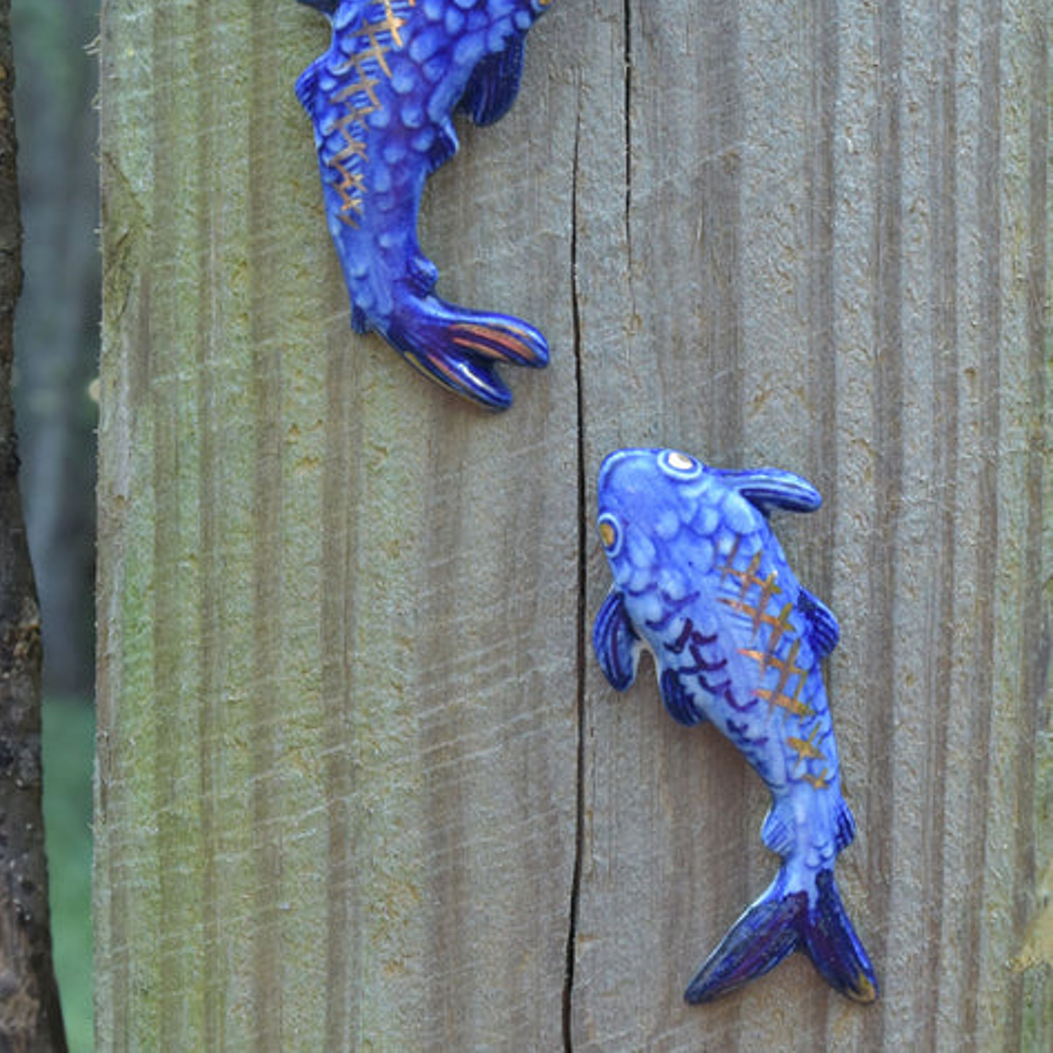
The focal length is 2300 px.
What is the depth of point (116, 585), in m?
0.265
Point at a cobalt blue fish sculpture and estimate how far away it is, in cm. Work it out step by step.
Pixel: (736, 680)
Endpoints: (669, 449), (847, 996)
Apparent span = √((847 − 669)² + (996 − 449)²) = 575 px
Real span ≈ 6.3 cm
Distance = focal length × real span / apparent span = 2300 × 6.3 / 575 = 25.2 cm
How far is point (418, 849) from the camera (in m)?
0.263
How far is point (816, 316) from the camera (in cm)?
25.8
